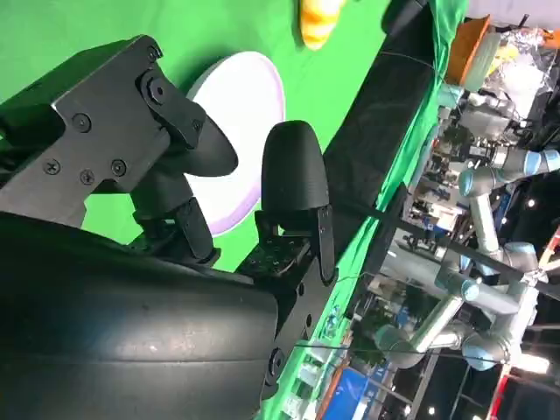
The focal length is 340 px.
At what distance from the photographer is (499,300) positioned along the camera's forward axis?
1111 mm

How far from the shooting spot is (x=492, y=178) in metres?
1.072

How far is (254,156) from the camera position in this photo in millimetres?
430

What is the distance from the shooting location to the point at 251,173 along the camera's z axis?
43.2 centimetres

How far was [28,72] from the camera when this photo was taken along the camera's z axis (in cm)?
20.1

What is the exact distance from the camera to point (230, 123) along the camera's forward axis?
0.370 metres

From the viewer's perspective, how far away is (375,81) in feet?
3.590

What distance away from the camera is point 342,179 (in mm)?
1103

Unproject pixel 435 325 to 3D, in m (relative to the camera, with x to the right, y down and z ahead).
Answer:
(0.518, 0.394, 1.133)

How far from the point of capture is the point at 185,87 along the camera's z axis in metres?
0.303
